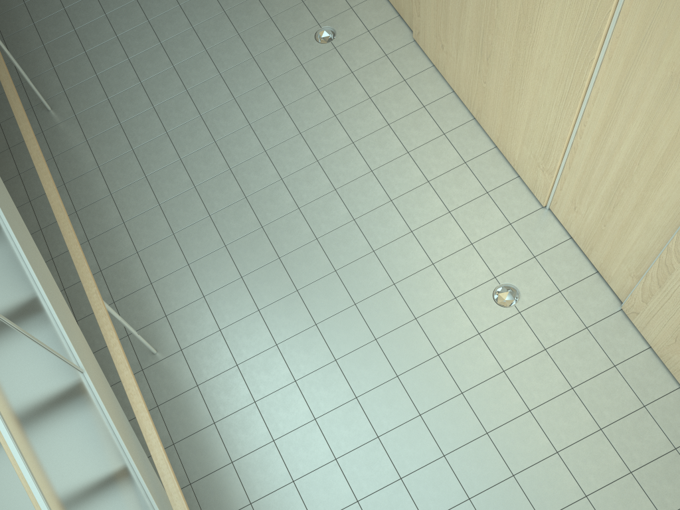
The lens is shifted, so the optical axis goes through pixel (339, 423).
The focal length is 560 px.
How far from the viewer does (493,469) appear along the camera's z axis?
367cm

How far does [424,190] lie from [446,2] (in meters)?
1.26

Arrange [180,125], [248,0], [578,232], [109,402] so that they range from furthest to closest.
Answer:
[248,0] → [180,125] → [578,232] → [109,402]

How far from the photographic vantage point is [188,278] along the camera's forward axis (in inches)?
172

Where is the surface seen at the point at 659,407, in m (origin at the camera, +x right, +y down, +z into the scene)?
(2.07, -0.11, 3.65)

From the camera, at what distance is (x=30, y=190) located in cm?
479

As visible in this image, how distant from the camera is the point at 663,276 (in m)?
3.32

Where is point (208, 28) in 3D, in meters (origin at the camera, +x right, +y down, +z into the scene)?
(-1.18, -3.55, 5.07)

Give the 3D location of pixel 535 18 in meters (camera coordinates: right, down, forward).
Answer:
(1.13, -2.34, 3.26)

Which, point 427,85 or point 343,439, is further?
point 427,85

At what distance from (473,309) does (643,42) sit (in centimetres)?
173

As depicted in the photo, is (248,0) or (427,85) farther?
(248,0)

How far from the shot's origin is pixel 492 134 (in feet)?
14.2

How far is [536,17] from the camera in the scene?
3245mm

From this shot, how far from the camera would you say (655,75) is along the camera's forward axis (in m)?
2.72

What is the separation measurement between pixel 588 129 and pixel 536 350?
136 cm

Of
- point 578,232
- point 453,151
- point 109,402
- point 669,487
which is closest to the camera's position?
point 109,402

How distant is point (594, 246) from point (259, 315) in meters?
2.39

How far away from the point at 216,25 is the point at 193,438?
3846 mm

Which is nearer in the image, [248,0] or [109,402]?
[109,402]

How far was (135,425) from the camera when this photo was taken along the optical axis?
406 centimetres

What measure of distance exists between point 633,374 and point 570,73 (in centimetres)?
186

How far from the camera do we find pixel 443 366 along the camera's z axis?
3906 millimetres
